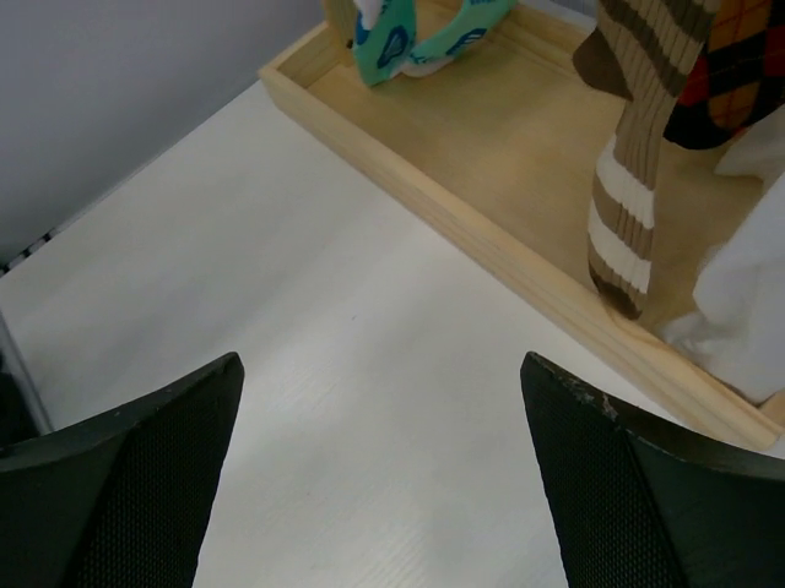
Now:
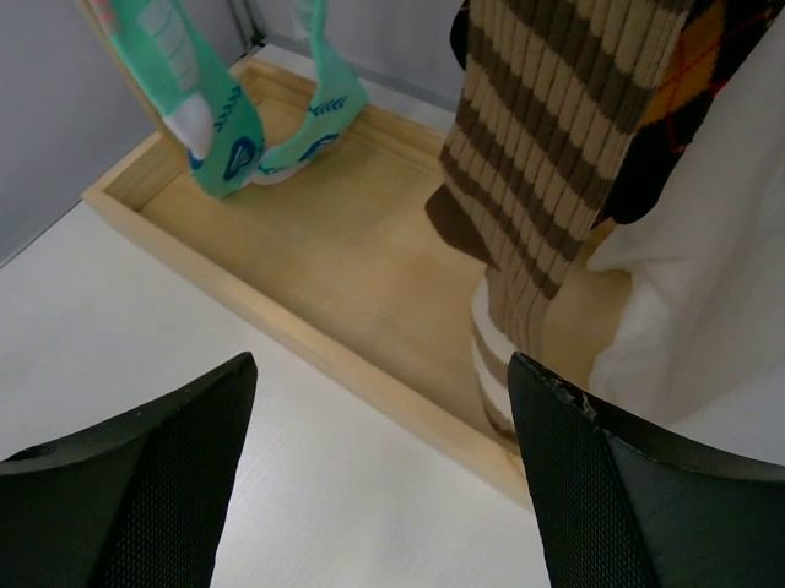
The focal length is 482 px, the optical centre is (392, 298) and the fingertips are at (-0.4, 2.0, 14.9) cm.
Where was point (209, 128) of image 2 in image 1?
[377, 3]
